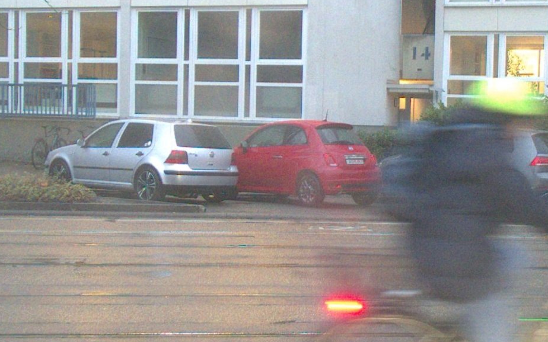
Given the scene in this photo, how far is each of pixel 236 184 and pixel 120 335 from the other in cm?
1032

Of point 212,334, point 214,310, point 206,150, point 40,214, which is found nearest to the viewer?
point 212,334

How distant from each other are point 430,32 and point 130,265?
2642 centimetres

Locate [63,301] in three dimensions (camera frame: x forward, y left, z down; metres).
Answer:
(7.83, 1.67, 1.00)

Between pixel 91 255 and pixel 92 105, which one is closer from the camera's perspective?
pixel 91 255

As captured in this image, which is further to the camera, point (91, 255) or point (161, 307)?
point (91, 255)

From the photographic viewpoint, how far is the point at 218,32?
31.6 metres

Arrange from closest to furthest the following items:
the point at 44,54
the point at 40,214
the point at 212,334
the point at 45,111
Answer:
the point at 212,334 < the point at 40,214 < the point at 45,111 < the point at 44,54

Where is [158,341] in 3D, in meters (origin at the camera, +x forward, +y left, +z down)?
(6.36, 0.75, 1.06)

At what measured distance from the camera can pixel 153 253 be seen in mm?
10446

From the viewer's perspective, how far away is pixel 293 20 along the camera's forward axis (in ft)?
95.2

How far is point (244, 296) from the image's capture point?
26.3ft

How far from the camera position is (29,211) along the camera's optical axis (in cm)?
1494

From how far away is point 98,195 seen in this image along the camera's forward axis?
1815 centimetres

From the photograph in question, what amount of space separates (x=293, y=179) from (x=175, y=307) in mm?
9842

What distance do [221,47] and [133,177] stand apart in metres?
15.5

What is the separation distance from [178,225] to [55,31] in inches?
821

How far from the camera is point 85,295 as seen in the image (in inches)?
314

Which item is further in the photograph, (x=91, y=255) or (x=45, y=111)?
(x=45, y=111)

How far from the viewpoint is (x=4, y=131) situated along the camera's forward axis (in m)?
26.5

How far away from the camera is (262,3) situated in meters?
25.2

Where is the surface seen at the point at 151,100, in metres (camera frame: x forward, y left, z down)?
(27.00, 3.39, -1.87)

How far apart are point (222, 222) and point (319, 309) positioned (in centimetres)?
1014
